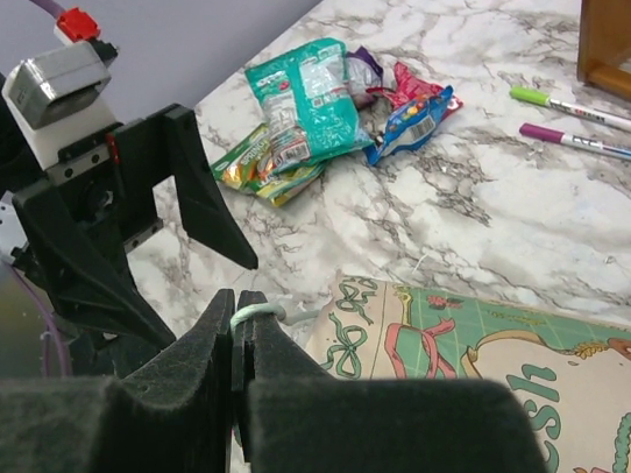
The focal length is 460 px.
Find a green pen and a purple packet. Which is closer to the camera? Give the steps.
Green pen: pixel (531, 96), depth ≈ 50.1 cm
Purple packet: pixel (363, 69), depth ≈ 59.4 cm
Depths: 50.1 < 59.4
Closer to the camera: green pen
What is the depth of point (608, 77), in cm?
45.1
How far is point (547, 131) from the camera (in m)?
0.468
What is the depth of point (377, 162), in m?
0.563
